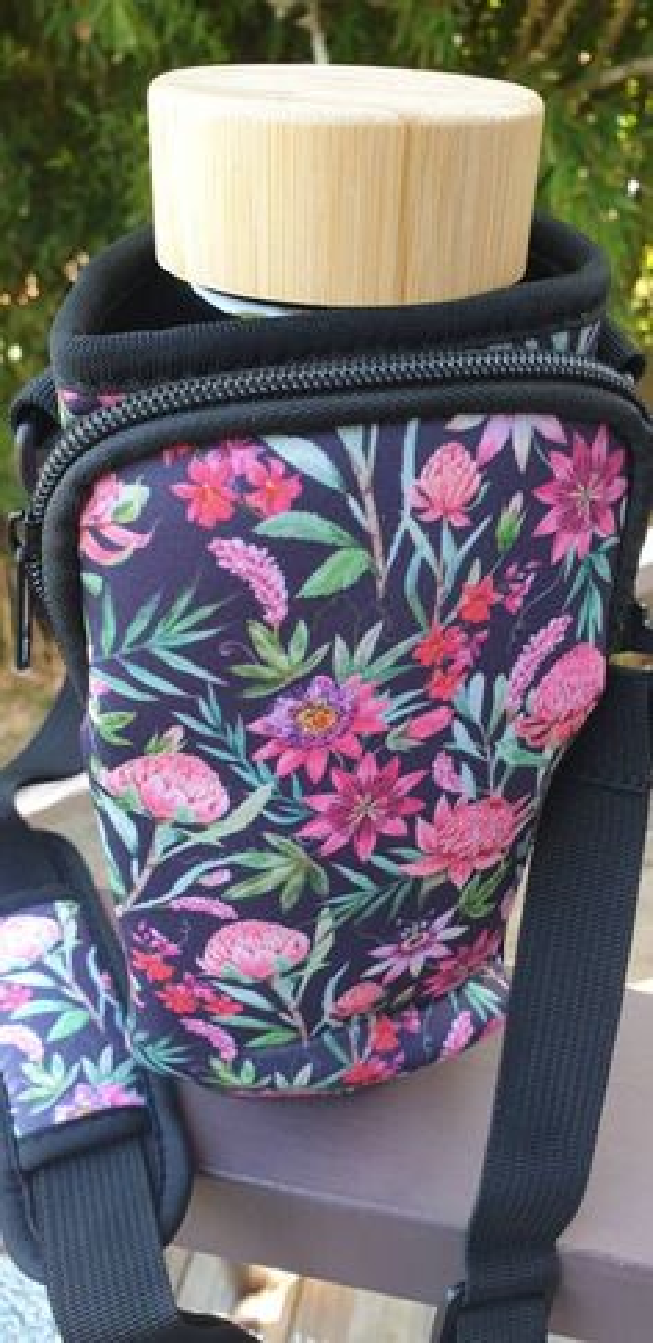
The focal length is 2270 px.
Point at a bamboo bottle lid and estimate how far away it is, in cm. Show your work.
Pixel: (341, 181)
Edge pixels: (153, 175), (532, 189)
Size in the image = sqrt((532 - 153)^2 + (189 - 175)^2) = 379 px
Actual size: about 6.5 cm
Depth = focal length * actual size / size in the image = 2270 * 6.5 / 379 = 38.9 cm
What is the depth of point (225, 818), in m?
0.420
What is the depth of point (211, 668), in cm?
40.2
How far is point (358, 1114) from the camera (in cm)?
47.9
